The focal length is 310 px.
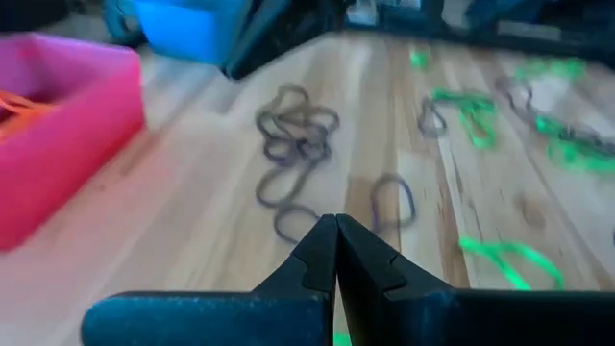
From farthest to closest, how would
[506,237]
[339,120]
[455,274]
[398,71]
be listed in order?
[398,71] > [339,120] > [506,237] > [455,274]

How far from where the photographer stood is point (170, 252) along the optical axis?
0.203 m

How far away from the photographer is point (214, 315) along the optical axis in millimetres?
35

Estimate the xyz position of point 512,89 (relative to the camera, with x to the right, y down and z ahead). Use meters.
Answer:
(0.283, -0.119, 0.429)

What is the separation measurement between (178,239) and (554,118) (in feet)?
1.436

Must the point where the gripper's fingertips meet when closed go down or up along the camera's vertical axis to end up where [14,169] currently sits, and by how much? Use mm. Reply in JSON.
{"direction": "up", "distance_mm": 23}

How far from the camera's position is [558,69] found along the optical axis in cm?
49.6

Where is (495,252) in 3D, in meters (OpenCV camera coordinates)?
(0.134, 0.055, 0.222)

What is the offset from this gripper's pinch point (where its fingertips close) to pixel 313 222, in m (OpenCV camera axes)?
(-0.007, 0.016, 0.121)

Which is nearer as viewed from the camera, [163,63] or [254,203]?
[254,203]

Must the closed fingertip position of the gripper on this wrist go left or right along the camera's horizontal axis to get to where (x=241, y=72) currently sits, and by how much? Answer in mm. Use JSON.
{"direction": "left", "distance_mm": 52}

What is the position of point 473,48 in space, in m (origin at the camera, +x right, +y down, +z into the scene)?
(0.287, -0.223, 0.541)

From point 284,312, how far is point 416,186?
0.824ft

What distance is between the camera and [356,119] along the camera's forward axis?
1.117 ft

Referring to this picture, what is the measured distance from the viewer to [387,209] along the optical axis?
24.7cm

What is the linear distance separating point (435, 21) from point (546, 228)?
44.6 cm

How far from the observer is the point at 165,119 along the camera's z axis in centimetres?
31.6

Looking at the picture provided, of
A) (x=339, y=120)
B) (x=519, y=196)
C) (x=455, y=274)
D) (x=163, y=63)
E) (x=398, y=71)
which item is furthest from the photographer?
(x=398, y=71)

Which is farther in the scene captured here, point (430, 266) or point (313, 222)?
point (313, 222)

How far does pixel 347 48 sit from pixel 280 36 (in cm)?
34.0

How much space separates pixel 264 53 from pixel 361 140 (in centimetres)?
15.1

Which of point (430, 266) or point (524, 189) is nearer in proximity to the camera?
point (430, 266)

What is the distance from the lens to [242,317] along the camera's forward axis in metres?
0.035

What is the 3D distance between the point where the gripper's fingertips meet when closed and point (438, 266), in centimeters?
13.4

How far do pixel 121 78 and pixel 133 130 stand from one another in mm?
51

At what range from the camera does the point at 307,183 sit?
0.262 metres

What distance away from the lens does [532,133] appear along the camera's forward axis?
348 millimetres
